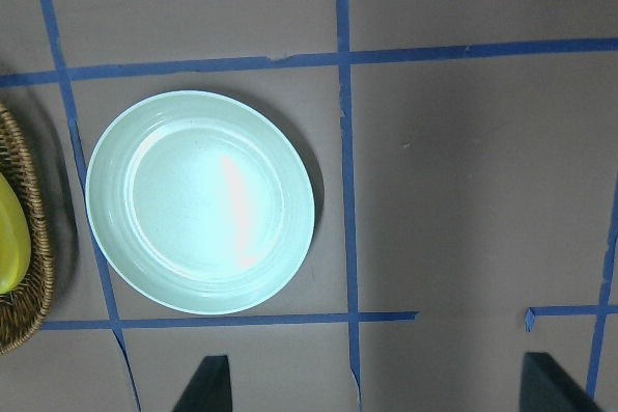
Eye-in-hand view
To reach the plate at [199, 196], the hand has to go left.
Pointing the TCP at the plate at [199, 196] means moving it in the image up.
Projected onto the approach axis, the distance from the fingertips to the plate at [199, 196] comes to 0.283 m.
